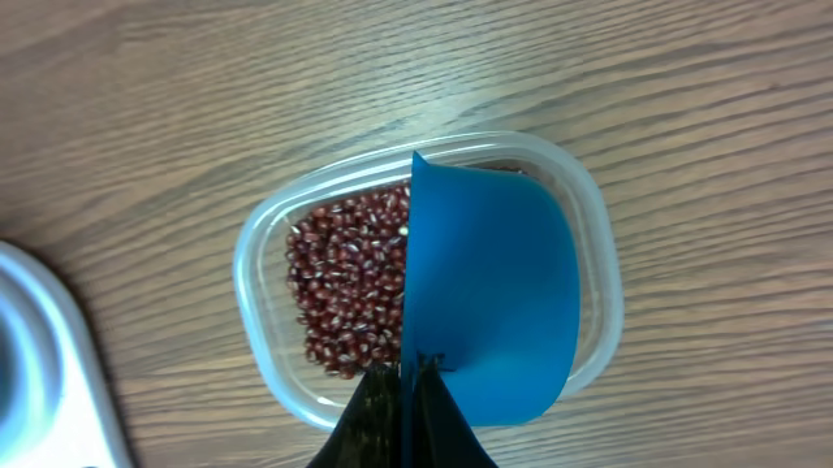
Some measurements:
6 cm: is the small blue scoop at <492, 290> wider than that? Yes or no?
no
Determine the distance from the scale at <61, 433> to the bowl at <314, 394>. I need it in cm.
19.8
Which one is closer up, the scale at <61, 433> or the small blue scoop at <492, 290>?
small blue scoop
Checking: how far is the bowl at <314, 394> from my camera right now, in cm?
19.6
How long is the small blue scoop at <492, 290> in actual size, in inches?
2.7
